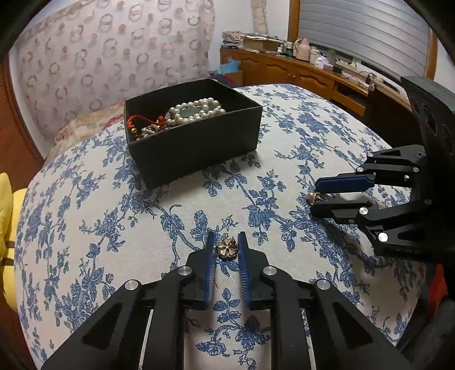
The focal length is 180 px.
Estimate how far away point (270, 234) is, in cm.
13.5
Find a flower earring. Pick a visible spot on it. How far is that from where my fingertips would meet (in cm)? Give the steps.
Where the fingertips would meet: pixel (227, 239), depth ≈ 13.1 cm
Flower earring: pixel (226, 249), depth ≈ 12.6 cm
Ahead = object depth - fingertip depth = 12.6 - 13.1 = -0.5 cm
Right of the fingertips ≈ 0.0 cm
Down from the fingertips ≈ 0.7 cm
Straight-line distance = sqrt(ahead^2 + right^2 + down^2) = sqrt((-0.5)^2 + 0.0^2 + 0.7^2) = 0.9 cm
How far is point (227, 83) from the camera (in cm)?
114.6
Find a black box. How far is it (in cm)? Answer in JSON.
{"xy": [196, 145], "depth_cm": 15.0}
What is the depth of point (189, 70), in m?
1.667
